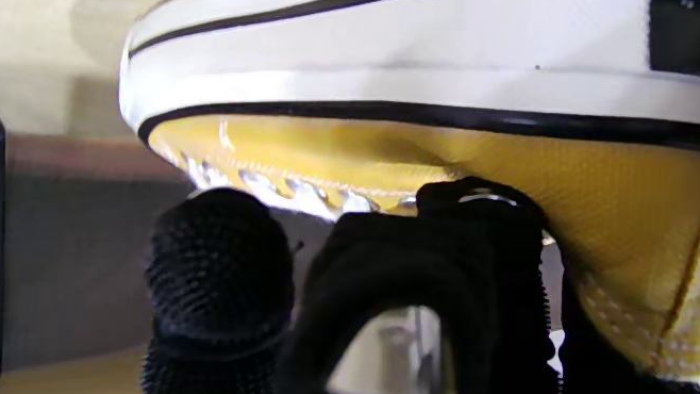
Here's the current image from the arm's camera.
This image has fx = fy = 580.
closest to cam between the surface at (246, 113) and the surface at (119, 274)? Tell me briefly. The surface at (246, 113) is the nearer one.
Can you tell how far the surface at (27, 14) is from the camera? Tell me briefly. Close to 0.178 m.
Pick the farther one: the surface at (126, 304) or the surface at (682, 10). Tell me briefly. Farther: the surface at (126, 304)
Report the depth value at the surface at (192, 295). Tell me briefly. Roughly 0.089 m from the viewpoint.
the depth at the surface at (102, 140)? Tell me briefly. That's 0.431 m.
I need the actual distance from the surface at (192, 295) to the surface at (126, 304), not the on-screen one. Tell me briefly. Looks like 0.416 m.
